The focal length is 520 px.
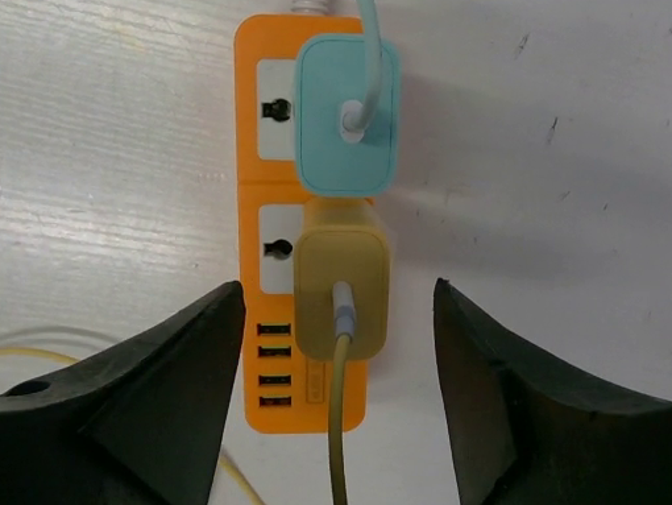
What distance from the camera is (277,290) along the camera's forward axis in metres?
0.193

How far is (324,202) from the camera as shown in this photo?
0.164m

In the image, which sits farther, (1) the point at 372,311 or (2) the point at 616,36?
(2) the point at 616,36

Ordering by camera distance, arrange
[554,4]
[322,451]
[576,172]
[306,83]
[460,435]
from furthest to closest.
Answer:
[322,451] → [576,172] → [554,4] → [306,83] → [460,435]

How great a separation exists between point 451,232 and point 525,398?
157mm

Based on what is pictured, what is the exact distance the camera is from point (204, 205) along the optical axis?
0.214 m

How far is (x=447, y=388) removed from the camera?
0.123m

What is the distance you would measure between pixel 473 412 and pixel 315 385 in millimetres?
118

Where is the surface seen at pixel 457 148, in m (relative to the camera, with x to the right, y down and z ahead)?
(0.051, -0.043, 0.211)

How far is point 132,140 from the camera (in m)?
0.205

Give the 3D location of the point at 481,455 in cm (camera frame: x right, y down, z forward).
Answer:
(2.5, 3.5, 8.9)

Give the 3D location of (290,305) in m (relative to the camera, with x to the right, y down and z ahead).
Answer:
(-0.017, 0.019, 0.195)

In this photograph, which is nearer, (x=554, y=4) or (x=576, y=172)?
(x=554, y=4)

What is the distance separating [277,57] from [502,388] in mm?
131

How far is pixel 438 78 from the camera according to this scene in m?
0.203

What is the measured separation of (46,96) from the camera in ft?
0.654

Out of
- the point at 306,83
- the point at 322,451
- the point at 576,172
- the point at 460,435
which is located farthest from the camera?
the point at 322,451

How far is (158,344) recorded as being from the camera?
98mm

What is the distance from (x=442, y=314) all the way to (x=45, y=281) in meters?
0.174

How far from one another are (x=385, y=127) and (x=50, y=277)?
0.164 meters

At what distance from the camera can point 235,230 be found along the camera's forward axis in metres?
0.218

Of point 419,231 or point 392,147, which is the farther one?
point 419,231

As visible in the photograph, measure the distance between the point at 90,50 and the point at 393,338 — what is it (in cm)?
17.1
